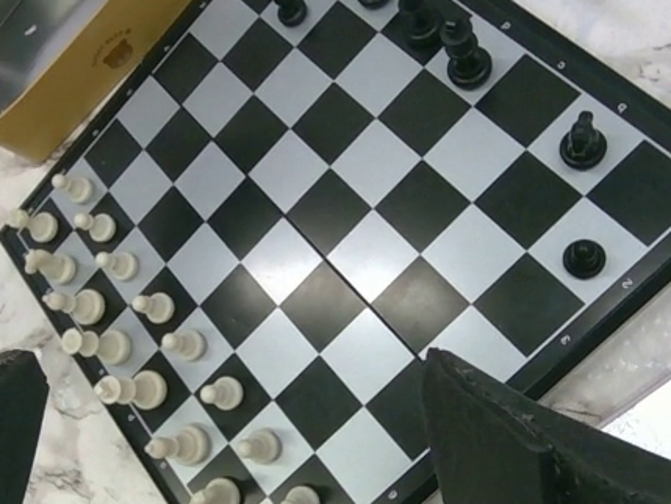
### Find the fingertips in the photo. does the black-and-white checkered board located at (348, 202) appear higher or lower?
higher

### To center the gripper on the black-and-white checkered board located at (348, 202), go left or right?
right

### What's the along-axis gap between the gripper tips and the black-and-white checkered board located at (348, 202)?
approx. 15.4cm

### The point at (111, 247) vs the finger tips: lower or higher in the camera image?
higher

